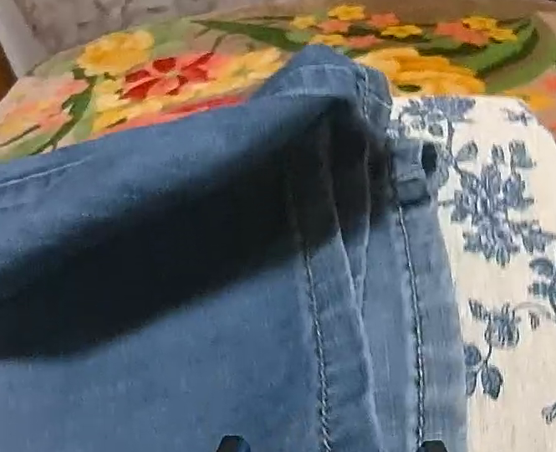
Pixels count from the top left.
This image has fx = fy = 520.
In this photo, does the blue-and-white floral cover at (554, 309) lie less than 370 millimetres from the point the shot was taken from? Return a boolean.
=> true
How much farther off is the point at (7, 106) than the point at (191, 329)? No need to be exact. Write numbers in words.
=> nine hundred forty-eight millimetres
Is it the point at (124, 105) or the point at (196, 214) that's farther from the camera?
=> the point at (124, 105)
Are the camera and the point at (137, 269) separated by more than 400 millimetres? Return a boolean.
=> false
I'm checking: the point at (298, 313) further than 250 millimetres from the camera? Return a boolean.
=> false
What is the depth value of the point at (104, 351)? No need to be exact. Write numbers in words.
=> one hundred fifty-five millimetres
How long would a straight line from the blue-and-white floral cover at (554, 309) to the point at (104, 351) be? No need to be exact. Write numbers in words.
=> one hundred forty-nine millimetres
